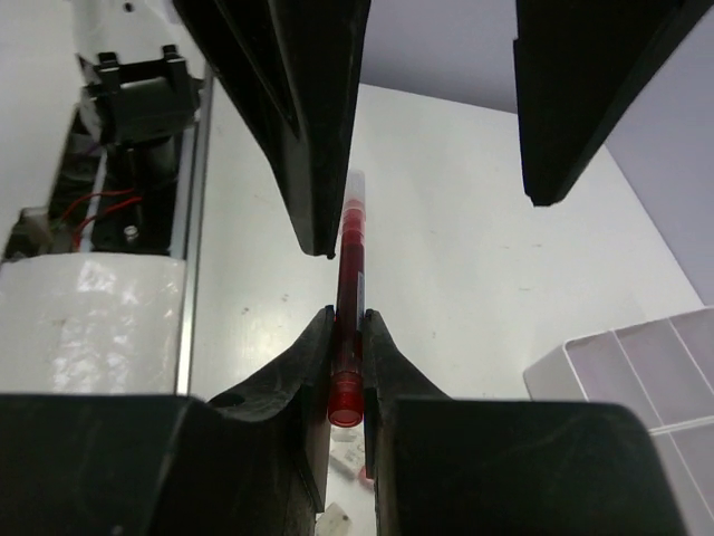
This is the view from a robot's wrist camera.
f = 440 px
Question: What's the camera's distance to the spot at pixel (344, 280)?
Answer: 149 millimeters

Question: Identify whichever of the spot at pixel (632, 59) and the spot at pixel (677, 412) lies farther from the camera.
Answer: the spot at pixel (677, 412)

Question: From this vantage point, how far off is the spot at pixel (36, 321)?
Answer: 351 millimeters

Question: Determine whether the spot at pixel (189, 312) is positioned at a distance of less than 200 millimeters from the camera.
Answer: no

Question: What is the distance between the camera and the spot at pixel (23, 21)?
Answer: 530 millimeters

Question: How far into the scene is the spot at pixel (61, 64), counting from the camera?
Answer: 513 millimeters

